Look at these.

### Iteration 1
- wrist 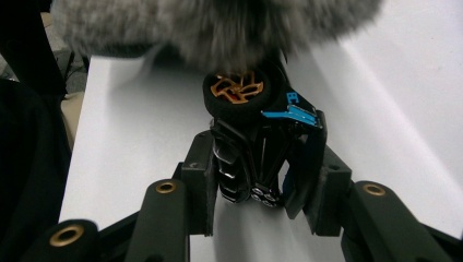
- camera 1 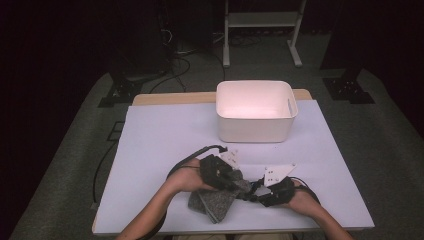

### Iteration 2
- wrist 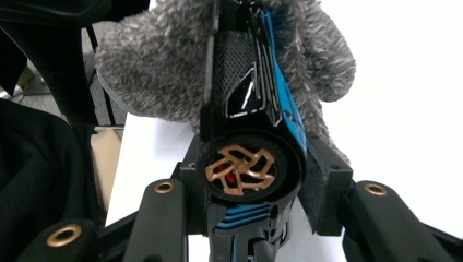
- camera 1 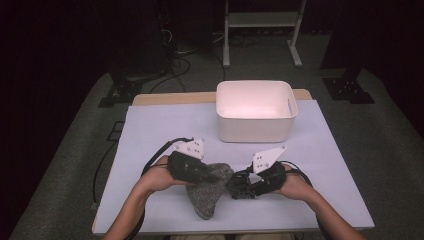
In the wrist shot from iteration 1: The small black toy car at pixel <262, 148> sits 0.081m from the camera.
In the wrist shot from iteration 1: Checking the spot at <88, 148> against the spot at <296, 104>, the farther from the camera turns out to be the spot at <88, 148>.
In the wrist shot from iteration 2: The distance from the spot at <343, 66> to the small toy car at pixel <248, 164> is 0.071m.
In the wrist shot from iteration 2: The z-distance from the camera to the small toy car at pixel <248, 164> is 0.071m.
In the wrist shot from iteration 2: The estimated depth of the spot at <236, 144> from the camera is 0.069m.
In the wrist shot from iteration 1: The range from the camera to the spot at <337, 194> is 0.070m.
